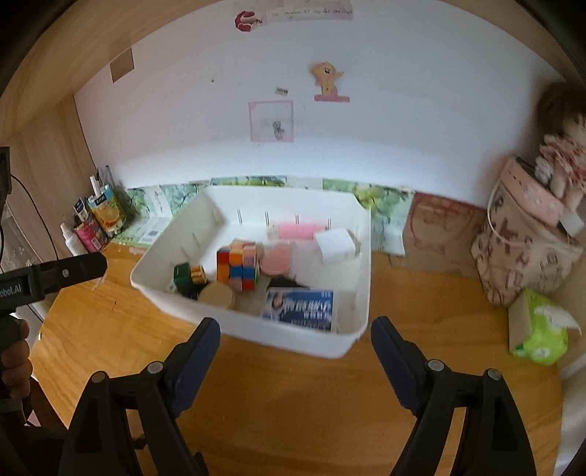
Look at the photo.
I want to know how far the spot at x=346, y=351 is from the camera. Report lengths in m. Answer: 0.242 meters
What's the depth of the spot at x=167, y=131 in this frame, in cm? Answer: 33.1 centimeters
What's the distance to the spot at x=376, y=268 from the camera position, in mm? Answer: 352 millimeters
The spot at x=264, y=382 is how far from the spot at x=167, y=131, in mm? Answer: 453 millimeters
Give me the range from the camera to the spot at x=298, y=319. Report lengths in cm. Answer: 23.9 centimeters
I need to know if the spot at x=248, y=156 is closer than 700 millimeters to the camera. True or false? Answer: True
